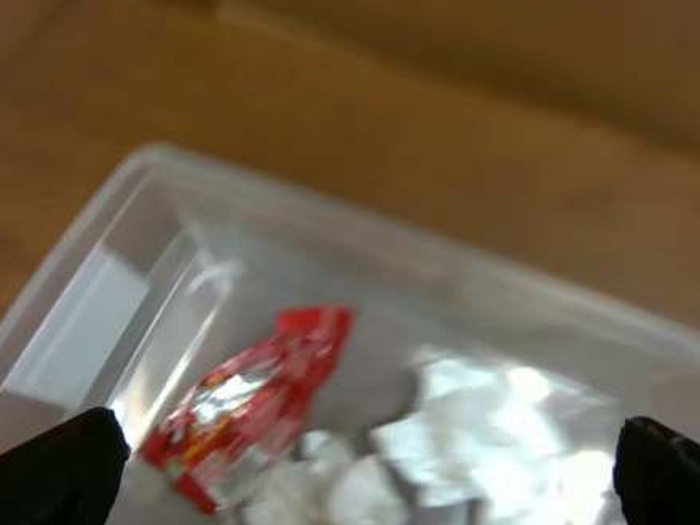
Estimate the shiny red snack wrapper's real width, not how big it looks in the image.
roughly 6.0 centimeters
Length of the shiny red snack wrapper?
I make the shiny red snack wrapper about 14.1 centimeters.
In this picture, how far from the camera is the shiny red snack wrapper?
29.0 centimeters from the camera.
